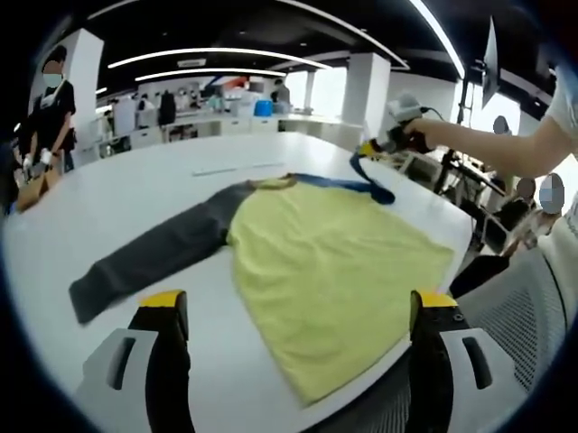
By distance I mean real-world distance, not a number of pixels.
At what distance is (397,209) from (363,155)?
0.162 meters

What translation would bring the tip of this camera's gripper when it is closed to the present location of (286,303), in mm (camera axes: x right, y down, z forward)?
(-9, 52, 77)

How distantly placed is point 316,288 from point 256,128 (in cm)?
246.3

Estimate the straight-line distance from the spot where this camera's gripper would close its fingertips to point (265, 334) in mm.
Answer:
90

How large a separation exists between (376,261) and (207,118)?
8.754ft

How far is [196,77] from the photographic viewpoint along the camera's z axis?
13.908 feet

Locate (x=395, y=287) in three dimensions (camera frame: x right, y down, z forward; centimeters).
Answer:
(13.7, 10.4, 23.0)

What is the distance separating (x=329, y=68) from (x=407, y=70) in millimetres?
2404

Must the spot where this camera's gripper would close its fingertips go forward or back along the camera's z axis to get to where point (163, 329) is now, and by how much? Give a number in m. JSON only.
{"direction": "back", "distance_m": 0.069}

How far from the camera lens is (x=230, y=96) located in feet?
15.590

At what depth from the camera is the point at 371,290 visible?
227mm

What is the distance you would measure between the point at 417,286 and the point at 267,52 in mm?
5947

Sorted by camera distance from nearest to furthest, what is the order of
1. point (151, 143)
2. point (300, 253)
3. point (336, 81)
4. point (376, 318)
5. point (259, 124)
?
point (376, 318) → point (300, 253) → point (151, 143) → point (259, 124) → point (336, 81)

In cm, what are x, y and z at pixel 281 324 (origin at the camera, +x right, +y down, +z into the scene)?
(-1.7, 11.7, 17.8)

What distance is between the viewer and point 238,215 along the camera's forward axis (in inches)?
13.08

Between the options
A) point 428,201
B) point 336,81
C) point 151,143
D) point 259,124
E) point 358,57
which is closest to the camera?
point 428,201

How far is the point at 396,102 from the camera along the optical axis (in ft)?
1.065

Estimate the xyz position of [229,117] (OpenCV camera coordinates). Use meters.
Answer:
(-0.862, -1.219, 2.135)

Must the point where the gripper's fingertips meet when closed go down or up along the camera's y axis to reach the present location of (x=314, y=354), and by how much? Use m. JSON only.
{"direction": "down", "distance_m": 0.089}

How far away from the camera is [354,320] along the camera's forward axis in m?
0.187

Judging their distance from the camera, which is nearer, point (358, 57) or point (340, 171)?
point (340, 171)

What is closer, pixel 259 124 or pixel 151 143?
pixel 151 143

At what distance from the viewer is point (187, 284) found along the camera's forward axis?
0.201 metres

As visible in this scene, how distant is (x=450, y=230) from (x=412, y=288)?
0.909ft

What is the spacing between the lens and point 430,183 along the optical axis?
2255 millimetres

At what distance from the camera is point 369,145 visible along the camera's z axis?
380 mm

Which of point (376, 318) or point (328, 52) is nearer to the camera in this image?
point (376, 318)
